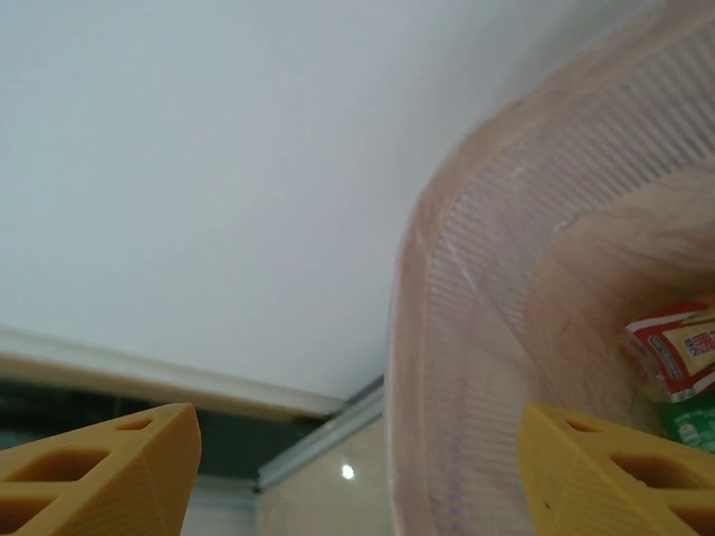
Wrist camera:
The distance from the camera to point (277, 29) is 340 mm.
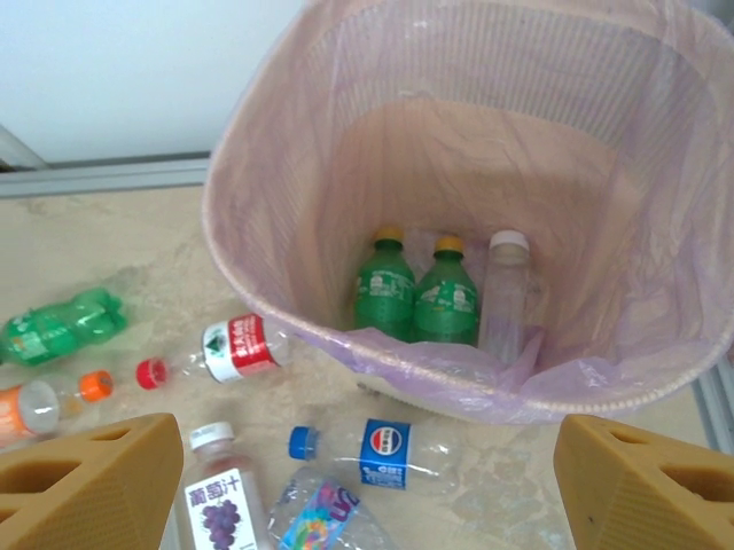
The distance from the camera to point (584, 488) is 83 mm.
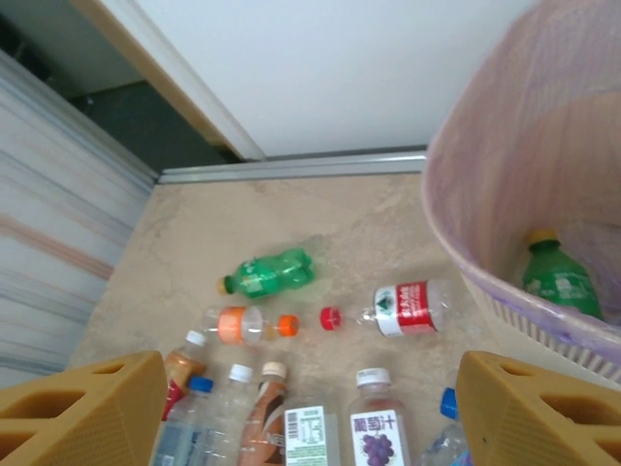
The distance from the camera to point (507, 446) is 72 mm.
